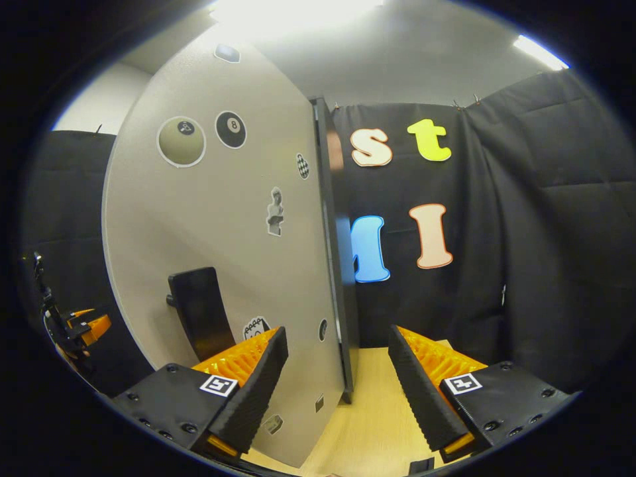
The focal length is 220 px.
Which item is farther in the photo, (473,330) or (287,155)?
(473,330)

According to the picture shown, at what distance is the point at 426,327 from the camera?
0.74 m

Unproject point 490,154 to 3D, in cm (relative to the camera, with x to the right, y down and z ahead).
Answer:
(77.7, -45.4, 64.2)

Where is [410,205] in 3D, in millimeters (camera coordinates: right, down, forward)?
(376, -155, 791)

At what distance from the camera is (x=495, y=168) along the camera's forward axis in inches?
24.65

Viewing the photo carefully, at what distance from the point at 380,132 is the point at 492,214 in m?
0.67

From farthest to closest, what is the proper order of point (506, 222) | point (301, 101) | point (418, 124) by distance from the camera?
1. point (418, 124)
2. point (506, 222)
3. point (301, 101)

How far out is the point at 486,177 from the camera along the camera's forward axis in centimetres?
66.6

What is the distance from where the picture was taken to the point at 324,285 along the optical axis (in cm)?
35.5

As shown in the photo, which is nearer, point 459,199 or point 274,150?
point 274,150

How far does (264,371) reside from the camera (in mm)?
93

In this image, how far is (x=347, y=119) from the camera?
35.94 inches

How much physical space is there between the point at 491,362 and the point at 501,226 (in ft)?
2.38

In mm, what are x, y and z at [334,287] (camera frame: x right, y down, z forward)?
(30, 101, 373)

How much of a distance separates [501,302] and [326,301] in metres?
0.83

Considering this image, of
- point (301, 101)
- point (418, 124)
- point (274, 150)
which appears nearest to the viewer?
point (274, 150)

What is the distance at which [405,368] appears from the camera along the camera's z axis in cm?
9.2

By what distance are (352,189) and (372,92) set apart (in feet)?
2.49

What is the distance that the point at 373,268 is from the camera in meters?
0.79

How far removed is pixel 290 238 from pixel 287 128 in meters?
0.20

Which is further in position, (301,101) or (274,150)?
(301,101)

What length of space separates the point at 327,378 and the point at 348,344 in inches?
3.64

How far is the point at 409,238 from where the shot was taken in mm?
783
